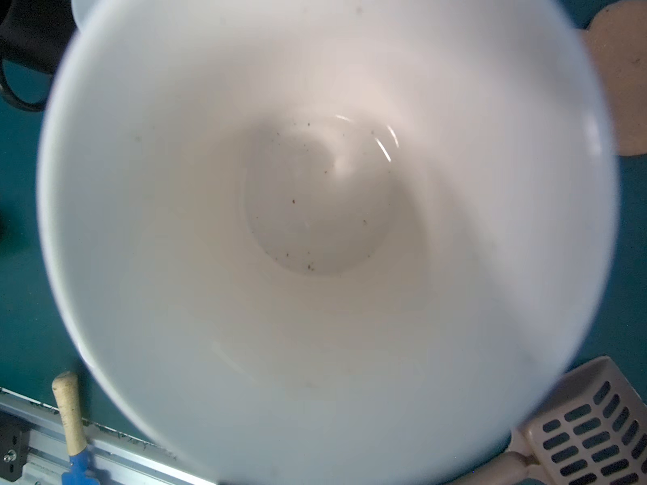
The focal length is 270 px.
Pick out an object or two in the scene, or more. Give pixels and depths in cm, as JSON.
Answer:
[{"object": "black cup", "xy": [5, 25], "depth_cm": 18.8}]

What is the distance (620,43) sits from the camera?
237 millimetres

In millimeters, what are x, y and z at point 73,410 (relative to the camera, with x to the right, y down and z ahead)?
(-291, 183, 305)

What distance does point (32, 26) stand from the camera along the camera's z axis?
0.199m

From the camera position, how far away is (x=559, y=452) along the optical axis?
25.2cm

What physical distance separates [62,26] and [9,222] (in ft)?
0.831

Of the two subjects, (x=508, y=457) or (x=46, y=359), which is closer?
(x=508, y=457)

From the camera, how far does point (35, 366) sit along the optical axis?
1.068 ft

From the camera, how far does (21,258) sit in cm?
31.9

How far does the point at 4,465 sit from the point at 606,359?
659 millimetres

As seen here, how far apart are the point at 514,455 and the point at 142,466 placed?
389 millimetres

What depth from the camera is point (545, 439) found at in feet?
0.826

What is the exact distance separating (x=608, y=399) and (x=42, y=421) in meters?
0.598

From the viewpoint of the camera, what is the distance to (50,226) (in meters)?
0.044

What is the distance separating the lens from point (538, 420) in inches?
9.91

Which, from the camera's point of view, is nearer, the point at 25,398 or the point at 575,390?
the point at 575,390

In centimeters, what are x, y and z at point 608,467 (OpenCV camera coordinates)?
(22.2, 16.5, 24.8)
